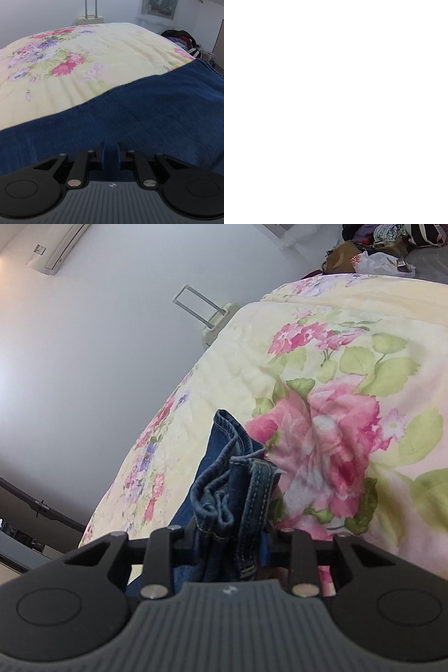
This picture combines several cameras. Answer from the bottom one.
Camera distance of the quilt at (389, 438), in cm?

approx. 15.2 cm

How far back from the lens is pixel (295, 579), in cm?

approx. 6.0 cm

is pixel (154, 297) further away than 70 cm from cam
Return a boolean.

true

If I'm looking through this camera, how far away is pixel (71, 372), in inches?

approx. 72.3 in

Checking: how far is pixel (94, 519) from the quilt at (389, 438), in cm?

approx. 130.9 cm

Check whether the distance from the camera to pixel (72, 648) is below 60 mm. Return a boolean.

true

